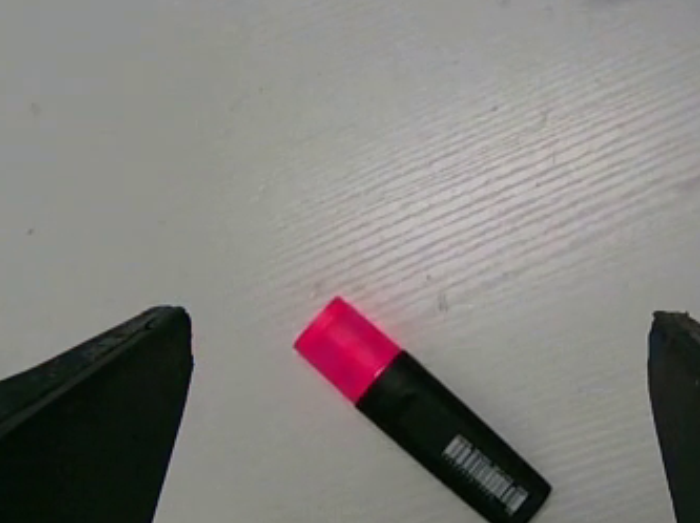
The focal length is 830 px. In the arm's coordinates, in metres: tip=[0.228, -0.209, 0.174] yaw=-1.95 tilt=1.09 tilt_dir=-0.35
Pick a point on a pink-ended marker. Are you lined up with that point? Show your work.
Pink-ended marker: pixel (350, 353)
Where the gripper would land, going straight down: (462, 370)
Offset right in the image ≈ -0.040 m
Offset up in the image ≈ 0.005 m
Image right, in the arm's axes = (cos(yaw), sin(yaw)) = (cos(-1.95), sin(-1.95)) = (-0.370, -0.929)
Image up, in the arm's axes = (-sin(yaw), cos(yaw)) = (0.929, -0.370)
Move = offset right × image right + offset up × image up = -0.040 × (-0.370, -0.929) + 0.005 × (0.929, -0.370) = (0.019, 0.035) m
Goal = tip + move = (0.228, -0.209) + (0.019, 0.035) = (0.247, -0.174) m
Length of the move = √(0.019² + 0.035²) = 0.040 m
Lined up (within 0.02 m)? 0.040 ≥ 0.02, so no
